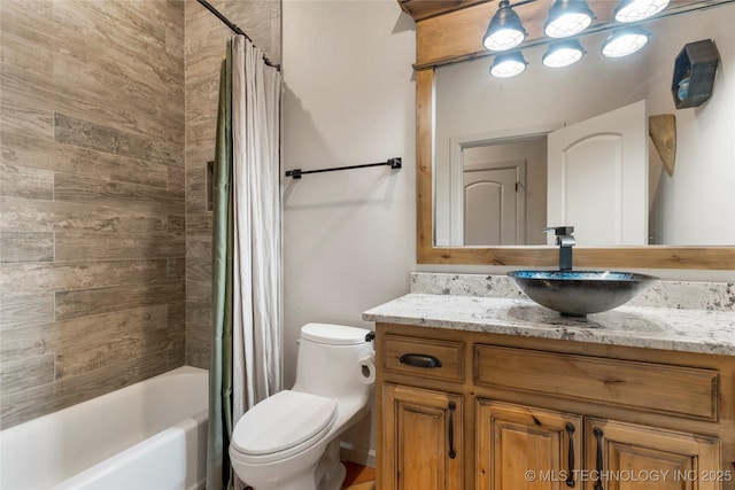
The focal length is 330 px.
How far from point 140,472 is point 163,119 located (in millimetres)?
1927

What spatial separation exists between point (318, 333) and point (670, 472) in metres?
1.29

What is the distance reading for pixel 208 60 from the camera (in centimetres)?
219

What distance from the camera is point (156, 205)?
209 cm

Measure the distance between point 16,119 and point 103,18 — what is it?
2.50 ft

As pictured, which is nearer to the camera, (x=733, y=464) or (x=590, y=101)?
(x=733, y=464)

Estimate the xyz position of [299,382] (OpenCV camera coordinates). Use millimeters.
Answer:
(-339, 684, 1651)

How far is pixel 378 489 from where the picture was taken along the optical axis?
3.67 feet

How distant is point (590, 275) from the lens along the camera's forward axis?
1255mm

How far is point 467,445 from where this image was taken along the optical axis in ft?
3.33

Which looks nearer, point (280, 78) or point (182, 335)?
point (280, 78)

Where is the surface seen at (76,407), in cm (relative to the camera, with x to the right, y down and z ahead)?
(-144, 81, 164)

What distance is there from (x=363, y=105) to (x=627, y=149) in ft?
3.87

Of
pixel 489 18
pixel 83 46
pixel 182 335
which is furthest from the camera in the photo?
pixel 182 335

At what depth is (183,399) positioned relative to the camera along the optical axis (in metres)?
2.04

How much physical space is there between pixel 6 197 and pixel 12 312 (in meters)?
0.51

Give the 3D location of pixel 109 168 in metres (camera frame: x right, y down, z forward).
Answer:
(-1.43, -0.43, 1.84)

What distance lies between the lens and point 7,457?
1.38 m

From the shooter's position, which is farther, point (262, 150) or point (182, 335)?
point (182, 335)

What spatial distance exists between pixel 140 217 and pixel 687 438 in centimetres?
252

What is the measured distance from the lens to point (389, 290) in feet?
5.51

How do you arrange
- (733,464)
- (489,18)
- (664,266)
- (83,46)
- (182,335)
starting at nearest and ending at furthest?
(733,464) → (664,266) → (489,18) → (83,46) → (182,335)

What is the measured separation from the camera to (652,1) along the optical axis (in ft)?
3.87
